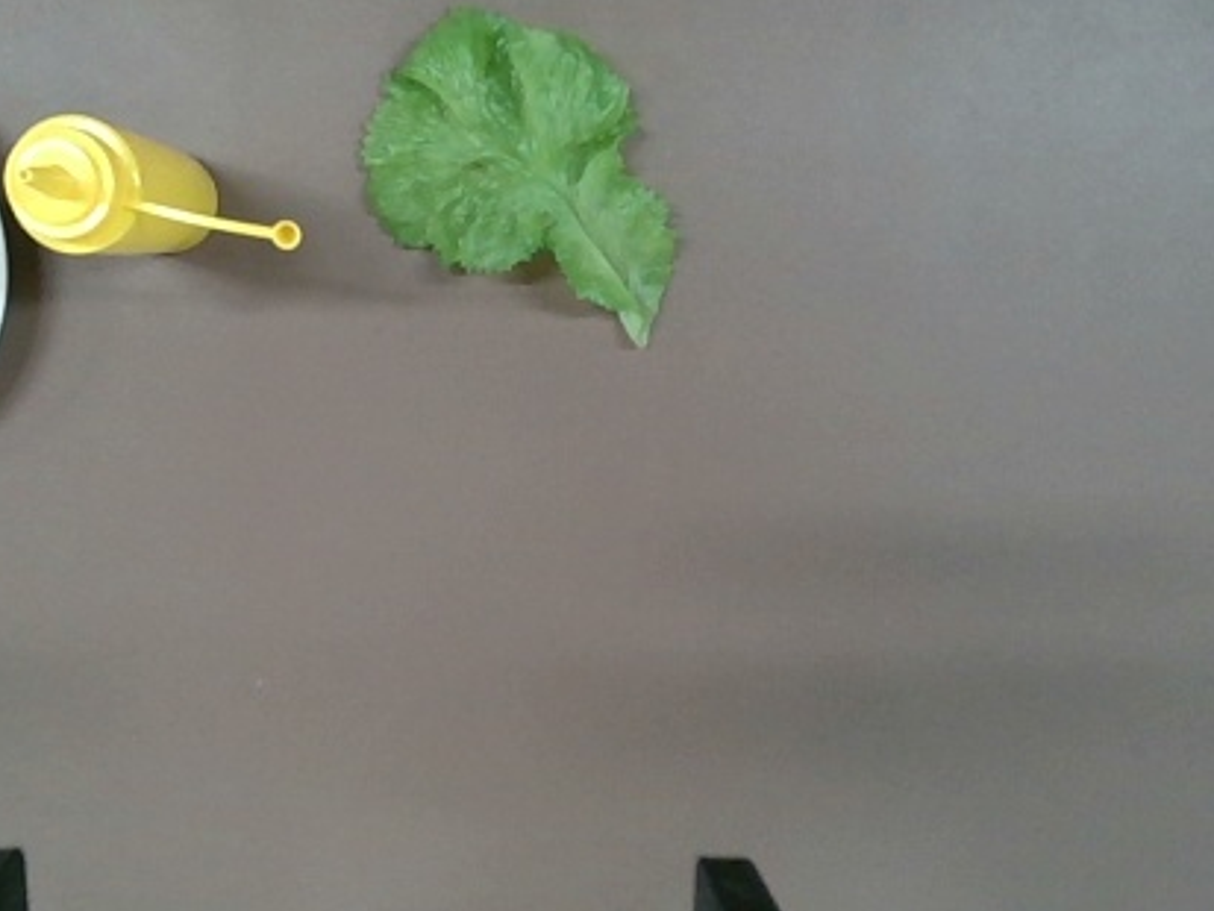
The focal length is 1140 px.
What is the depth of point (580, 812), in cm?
59.3
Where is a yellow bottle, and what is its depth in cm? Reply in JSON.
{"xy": [95, 186], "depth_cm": 38.6}
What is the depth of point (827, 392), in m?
0.55
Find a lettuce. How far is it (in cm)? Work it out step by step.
Location: (501, 124)
Endpoints: (382, 97), (669, 218)
Size in the image = sqrt((669 - 382)**2 + (218 - 97)**2) = 311 px
Physical size ~ 14.3 cm
Depth = focal length * physical size / size in the image = 1140 * 14.3 / 311 = 52.4 cm
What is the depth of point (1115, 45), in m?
0.51
